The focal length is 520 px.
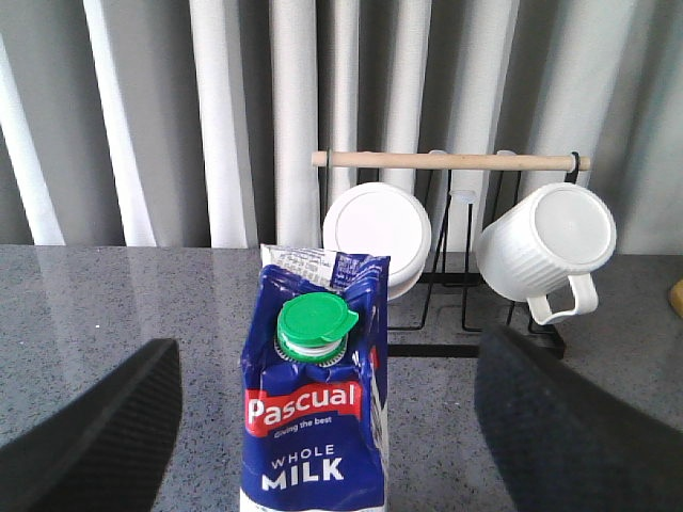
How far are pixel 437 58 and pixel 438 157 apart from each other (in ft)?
0.525

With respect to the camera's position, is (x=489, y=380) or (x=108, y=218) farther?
(x=108, y=218)

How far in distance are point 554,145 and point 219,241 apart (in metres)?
0.409

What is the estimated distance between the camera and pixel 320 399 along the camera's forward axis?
0.220m

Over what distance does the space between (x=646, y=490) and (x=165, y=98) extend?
0.599 metres

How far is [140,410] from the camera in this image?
0.086 meters

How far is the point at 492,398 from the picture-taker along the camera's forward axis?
0.333 ft

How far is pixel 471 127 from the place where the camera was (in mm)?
570

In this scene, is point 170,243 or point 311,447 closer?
point 311,447

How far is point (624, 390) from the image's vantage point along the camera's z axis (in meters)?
0.460

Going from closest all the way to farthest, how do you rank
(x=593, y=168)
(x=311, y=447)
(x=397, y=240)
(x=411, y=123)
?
(x=311, y=447) < (x=397, y=240) < (x=411, y=123) < (x=593, y=168)

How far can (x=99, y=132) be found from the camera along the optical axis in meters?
0.625

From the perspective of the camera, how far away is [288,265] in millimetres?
247

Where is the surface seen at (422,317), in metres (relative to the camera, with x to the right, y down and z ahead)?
(0.080, 0.085, 0.525)

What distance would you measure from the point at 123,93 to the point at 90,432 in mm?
549

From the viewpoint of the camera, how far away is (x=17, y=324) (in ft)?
1.694

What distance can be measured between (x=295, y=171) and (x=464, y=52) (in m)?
0.221

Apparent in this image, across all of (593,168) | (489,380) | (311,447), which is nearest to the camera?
(489,380)

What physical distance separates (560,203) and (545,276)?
59 millimetres

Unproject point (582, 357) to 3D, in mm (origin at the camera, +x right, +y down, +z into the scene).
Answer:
(225, 118, 496)

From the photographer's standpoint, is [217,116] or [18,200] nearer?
[217,116]

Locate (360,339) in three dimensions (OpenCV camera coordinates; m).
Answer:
(0.007, 0.045, 0.218)

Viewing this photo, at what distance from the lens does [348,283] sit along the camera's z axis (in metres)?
0.247
